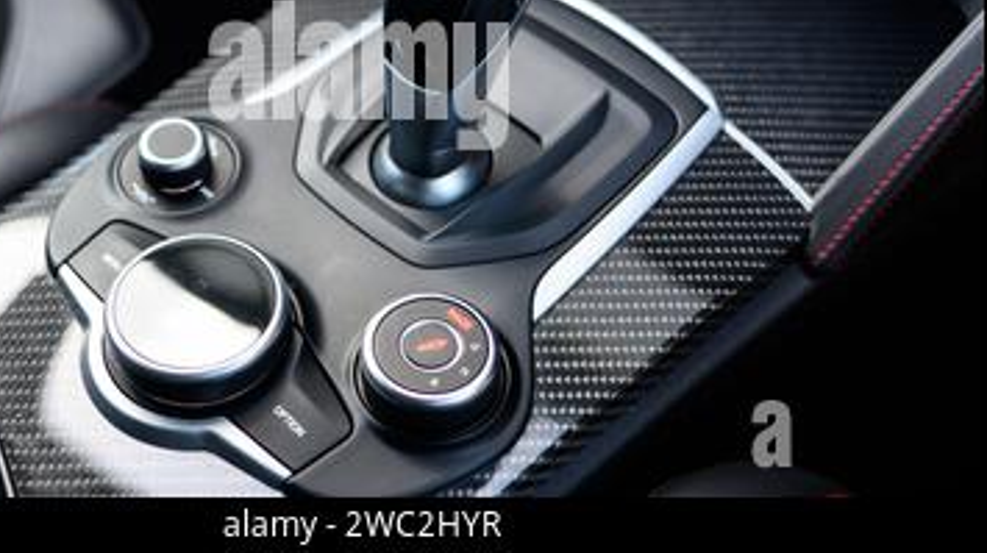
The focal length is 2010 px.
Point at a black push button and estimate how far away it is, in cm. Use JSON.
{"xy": [296, 412], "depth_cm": 63.2}
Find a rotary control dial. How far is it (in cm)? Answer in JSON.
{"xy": [432, 365], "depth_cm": 63.0}
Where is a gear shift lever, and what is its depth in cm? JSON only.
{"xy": [460, 9], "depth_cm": 62.2}
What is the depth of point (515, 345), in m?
0.66
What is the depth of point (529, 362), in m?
0.65
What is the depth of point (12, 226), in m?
0.70
